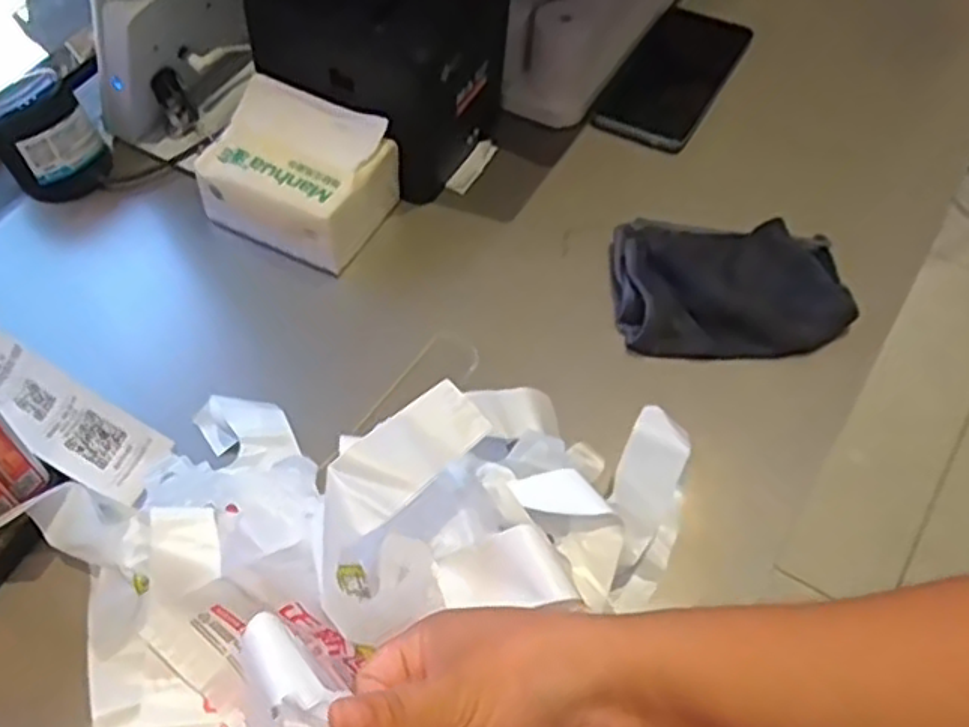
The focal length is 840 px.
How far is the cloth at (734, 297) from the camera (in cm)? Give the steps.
Edge pixels: (610, 291), (848, 287)
Real size ≈ 15.9 cm
Size in the image = √((848 − 610)² + (291 − 287)²) = 238 px
Depth = focal length × real size ÷ size in the image = 840 × 15.9 ÷ 238 = 56.1 cm
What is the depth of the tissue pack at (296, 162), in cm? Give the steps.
Edge pixels: (220, 135), (393, 211)
Real size ≈ 13.7 cm
Size in the image = √((393 − 220)² + (211 − 135)²) = 189 px
Depth = focal length × real size ÷ size in the image = 840 × 13.7 ÷ 189 = 60.9 cm
